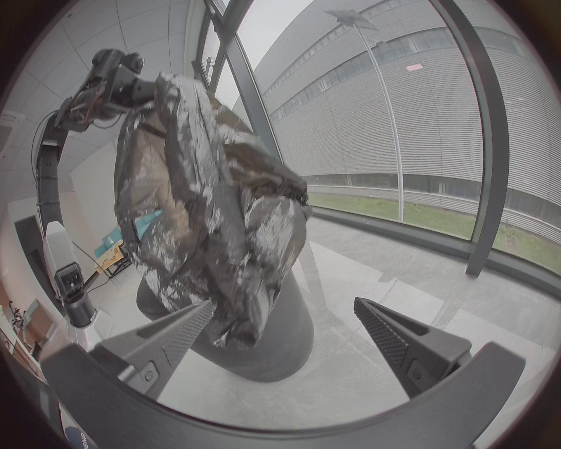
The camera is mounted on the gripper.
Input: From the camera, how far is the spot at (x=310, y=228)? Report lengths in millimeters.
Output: 1089 millimeters
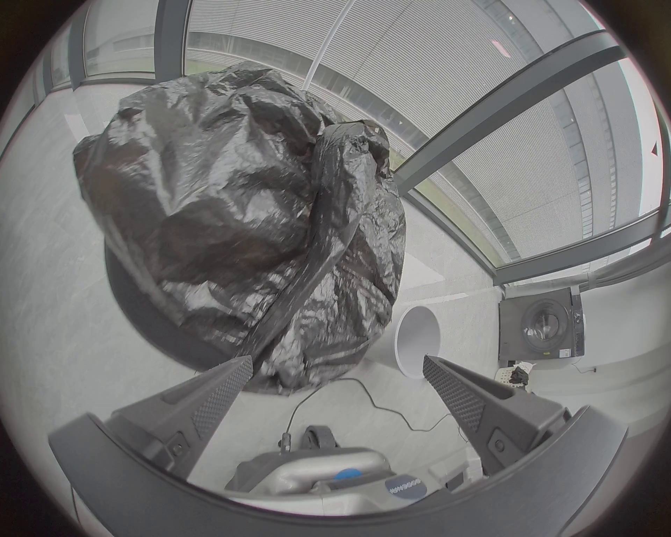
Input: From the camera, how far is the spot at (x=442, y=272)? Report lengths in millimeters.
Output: 978 millimeters
